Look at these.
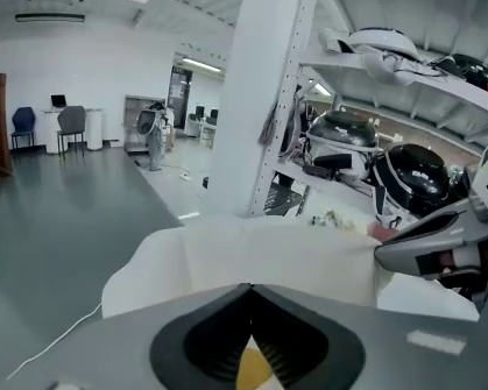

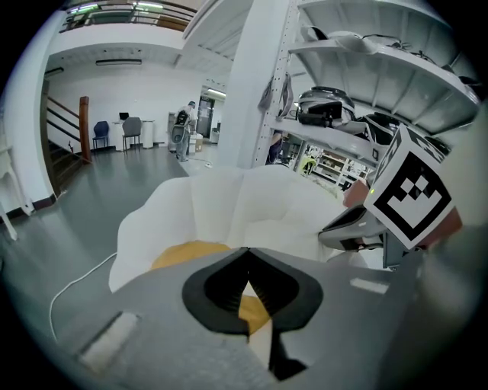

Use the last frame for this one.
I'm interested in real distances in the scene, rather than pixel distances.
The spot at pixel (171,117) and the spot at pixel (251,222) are 3.64 meters apart.
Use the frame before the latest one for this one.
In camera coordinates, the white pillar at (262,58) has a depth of 0.54 meters.
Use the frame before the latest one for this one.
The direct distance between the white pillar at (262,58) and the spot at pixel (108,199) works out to 1.67 meters.
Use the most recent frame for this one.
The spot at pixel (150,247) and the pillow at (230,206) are 0.34 meters apart.
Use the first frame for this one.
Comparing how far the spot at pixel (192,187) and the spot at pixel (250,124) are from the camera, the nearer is the spot at pixel (250,124).
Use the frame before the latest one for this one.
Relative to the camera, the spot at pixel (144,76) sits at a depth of 2.72 meters.
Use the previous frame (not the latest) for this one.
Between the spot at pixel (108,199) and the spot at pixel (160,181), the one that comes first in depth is the spot at pixel (108,199).
